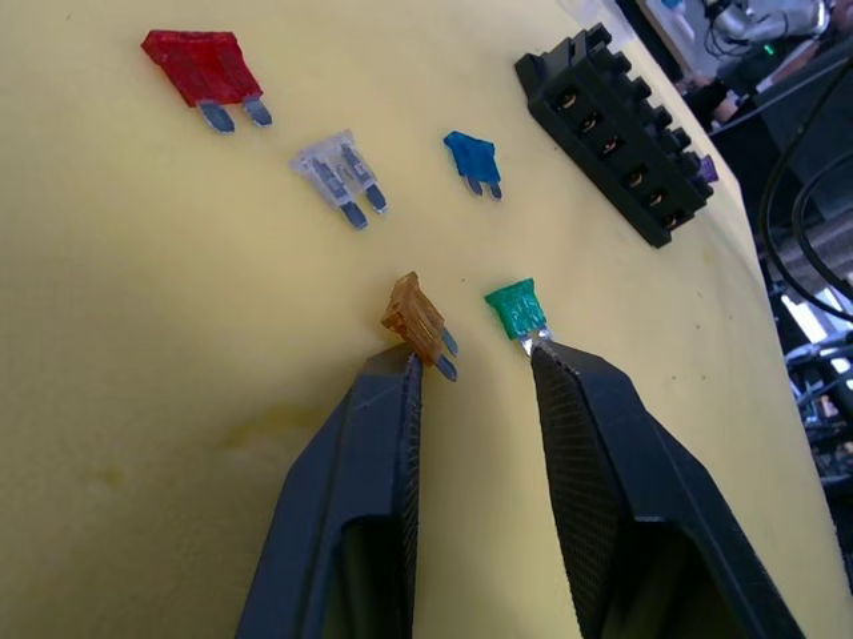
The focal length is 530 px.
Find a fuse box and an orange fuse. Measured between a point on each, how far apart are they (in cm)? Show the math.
Fuse box: pixel (616, 131), depth ≈ 22.1 cm
Orange fuse: pixel (420, 321), depth ≈ 10.4 cm
Difference in the image plane ≈ 11.5 cm
Depth difference = 22.1 − 10.4 = 11.7 cm
Straight-line distance = √(difference in the image plane² + depth difference²) = √(11.5² + 11.7²) = 16.4 cm
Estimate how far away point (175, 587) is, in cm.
6.6
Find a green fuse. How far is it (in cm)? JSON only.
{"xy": [516, 310], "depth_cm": 13.2}
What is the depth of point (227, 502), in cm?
7.4
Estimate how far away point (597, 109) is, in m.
0.22
